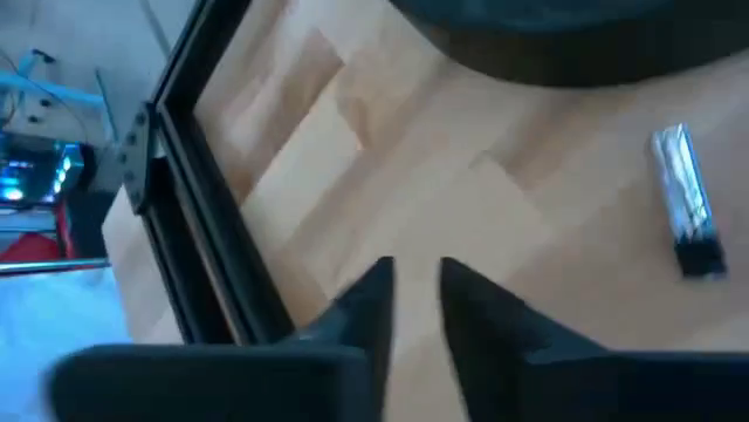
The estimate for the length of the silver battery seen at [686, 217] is forty-four millimetres.
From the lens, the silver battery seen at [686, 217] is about one hundred nine millimetres away.
